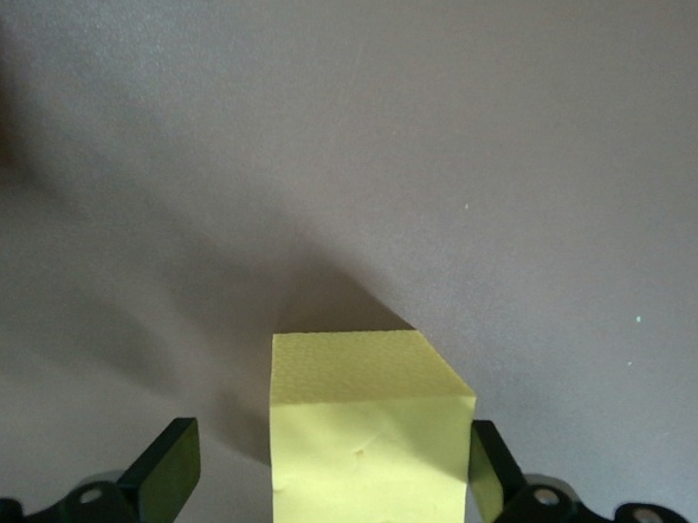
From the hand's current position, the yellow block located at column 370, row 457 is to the right.
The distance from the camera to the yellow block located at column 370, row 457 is 13.2 centimeters.
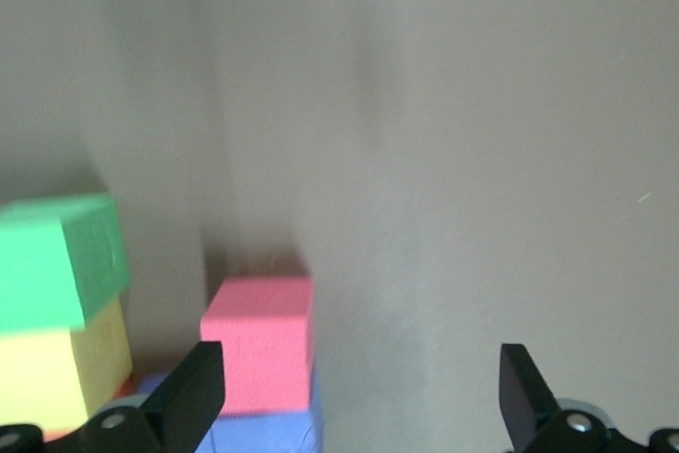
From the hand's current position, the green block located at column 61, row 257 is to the left.
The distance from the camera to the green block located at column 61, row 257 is 24.3 centimeters.
